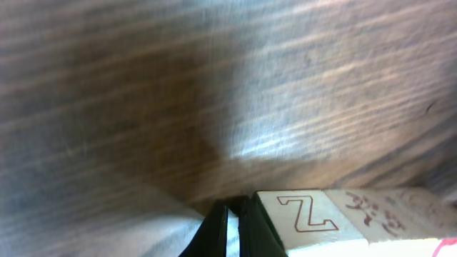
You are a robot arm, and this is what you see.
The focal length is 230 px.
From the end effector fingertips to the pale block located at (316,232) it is 1.4 inches.
